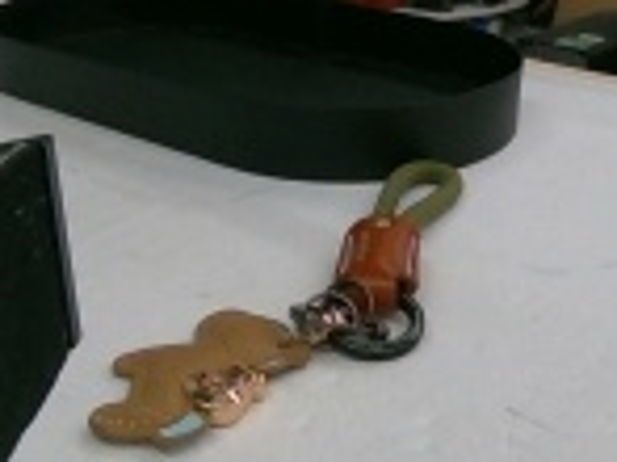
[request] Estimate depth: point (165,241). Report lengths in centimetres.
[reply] About 30.2 cm from the camera.
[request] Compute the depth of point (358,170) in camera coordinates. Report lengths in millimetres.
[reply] Roughly 341 mm.
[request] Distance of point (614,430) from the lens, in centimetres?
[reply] Somewhere near 20.7 cm.
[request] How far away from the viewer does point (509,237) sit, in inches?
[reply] The camera is 11.8 in from point (509,237).
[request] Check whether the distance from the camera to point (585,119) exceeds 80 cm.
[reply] no
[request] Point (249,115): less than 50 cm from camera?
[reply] yes
